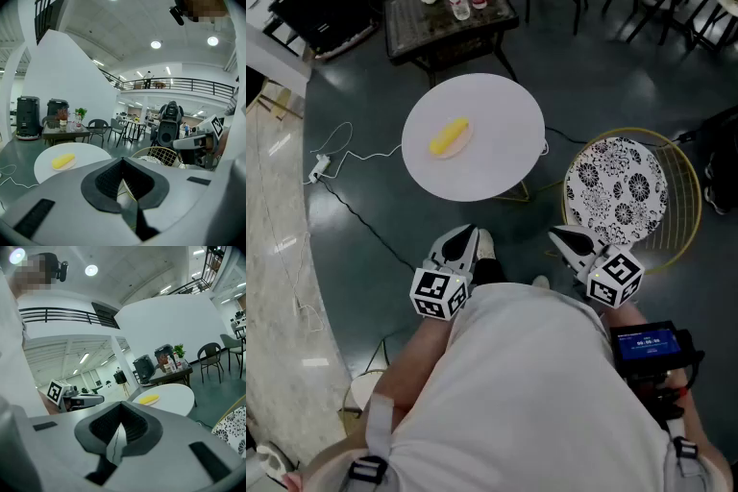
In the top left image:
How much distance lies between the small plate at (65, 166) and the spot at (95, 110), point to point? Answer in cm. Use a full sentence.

distance from the small plate at (65, 166) to the spot at (95, 110) is roughly 293.0 centimeters

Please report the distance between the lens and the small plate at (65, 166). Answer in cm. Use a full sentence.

From the viewpoint of this photo, the small plate at (65, 166) is 30.1 centimeters away.

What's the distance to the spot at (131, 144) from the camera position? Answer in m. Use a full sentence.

The distance from the camera to the spot at (131, 144) is 2.406 meters.

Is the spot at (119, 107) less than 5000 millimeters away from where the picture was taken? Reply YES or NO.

NO

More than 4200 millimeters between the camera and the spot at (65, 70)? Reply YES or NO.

NO

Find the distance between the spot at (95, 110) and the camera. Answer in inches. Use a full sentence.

The z-distance from the camera to the spot at (95, 110) is 117.9 inches.

